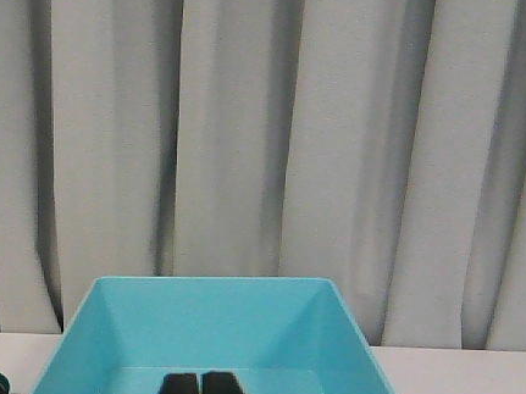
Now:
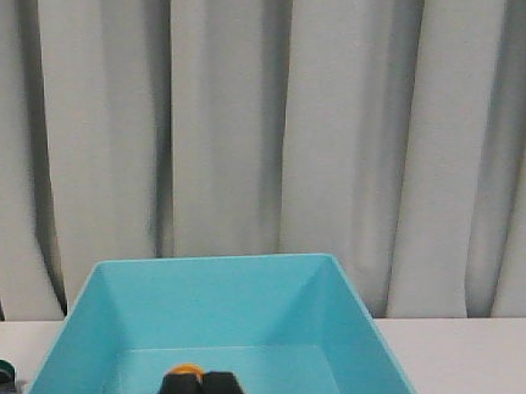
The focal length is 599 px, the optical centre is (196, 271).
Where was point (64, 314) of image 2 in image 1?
[60, 328]
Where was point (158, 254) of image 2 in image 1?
[157, 271]
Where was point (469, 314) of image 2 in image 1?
[464, 345]
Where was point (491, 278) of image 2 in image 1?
[487, 309]
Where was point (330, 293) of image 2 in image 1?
[327, 318]
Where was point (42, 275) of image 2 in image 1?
[40, 287]
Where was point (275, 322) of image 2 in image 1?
[271, 345]
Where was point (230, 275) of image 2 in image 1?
[228, 295]
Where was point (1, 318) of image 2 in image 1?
out of view
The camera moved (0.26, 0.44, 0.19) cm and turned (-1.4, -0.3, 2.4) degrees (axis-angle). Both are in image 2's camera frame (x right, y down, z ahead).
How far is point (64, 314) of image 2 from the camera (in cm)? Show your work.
In image 1: (60, 328)
Lens distortion: small
Without the rotation = (60, 328) rotated by (1.4, 0.3, -2.4) degrees = (66, 319)
Parallax in y = 319 − 314 = 5 px, too small to triangulate
Depth ≈ 72.5 cm
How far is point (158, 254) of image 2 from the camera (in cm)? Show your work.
In image 1: (157, 271)
Lens distortion: small
Without the rotation = (157, 271) rotated by (1.4, 0.3, -2.4) degrees = (160, 258)
Parallax in y = 258 − 254 = 4 px, too small to triangulate
Depth ≈ 68.3 cm
